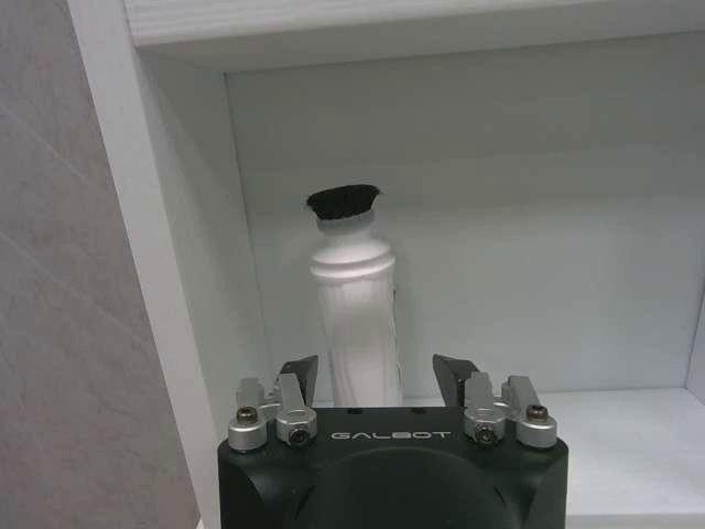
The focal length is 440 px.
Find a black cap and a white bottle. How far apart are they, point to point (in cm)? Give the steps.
Black cap: pixel (346, 201), depth ≈ 18.6 cm
White bottle: pixel (354, 263), depth ≈ 18.8 cm
Difference in the image plane ≈ 2.7 cm
Depth difference = 18.8 - 18.6 = 0.2 cm
Distance = √(difference in the image plane² + depth difference²) = √(2.7² + 0.2²) = 2.7 cm
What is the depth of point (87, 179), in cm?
25.5
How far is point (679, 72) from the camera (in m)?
0.216
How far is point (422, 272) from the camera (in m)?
0.259
